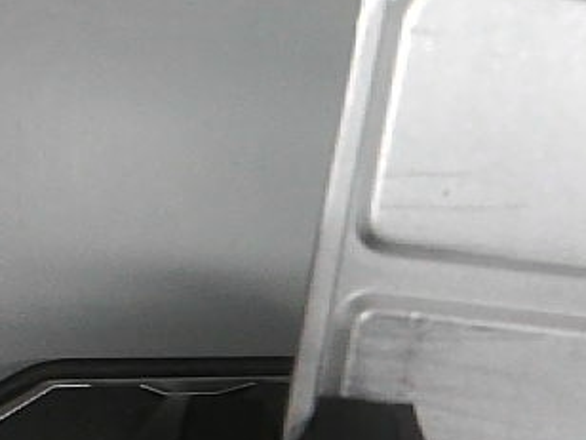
[request] Find the depth of point (505, 151). Answer in m. Leave out the unit.
[reply] 0.138
[request] Find the depth of point (221, 334). Answer in m. Leave out the unit.
[reply] 1.067
[request] Find the depth of point (229, 187). Answer in m. Leave out the unit.
[reply] 0.966
[request] Find the depth of point (156, 176). Answer in m. Leave out the unit.
[reply] 0.936
[request] Find the depth of point (143, 107). Answer in m. Leave out the unit.
[reply] 0.937
[request] Find the depth of point (257, 40). Answer in m. Leave out the unit.
[reply] 1.045
[request] I'd like the distance from the camera to point (362, 77). Answer in m. Leave out the unit.
[reply] 0.141
[request] Measure how far point (143, 107) and point (505, 151) are from each other. Answer in m. Leave out the unit.
[reply] 0.825
